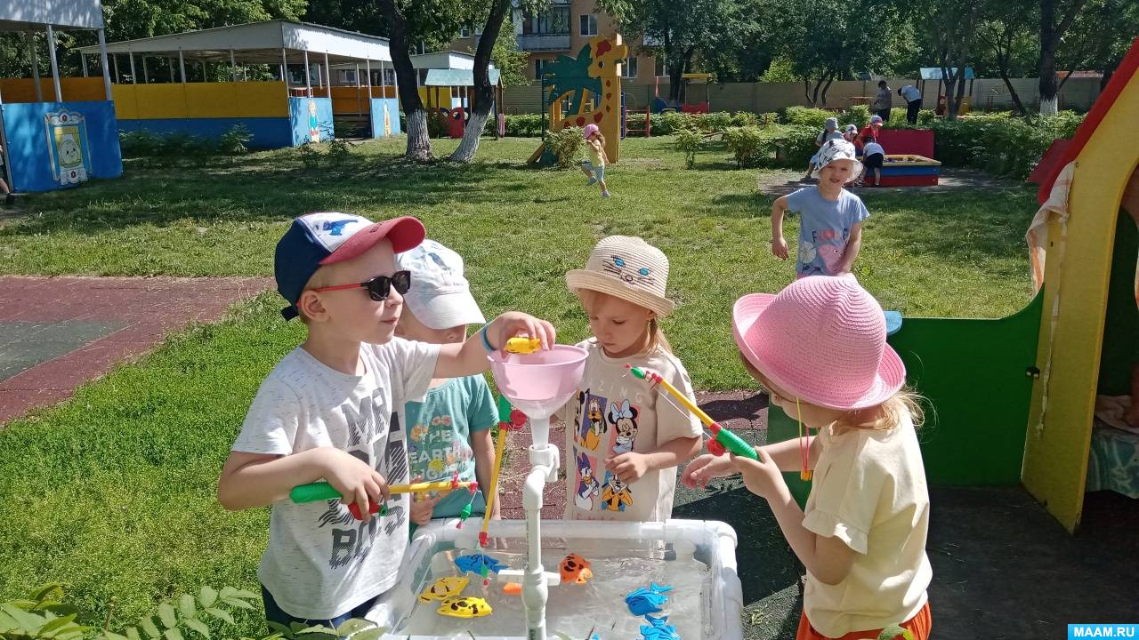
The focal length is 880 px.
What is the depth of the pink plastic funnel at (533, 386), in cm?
169.3
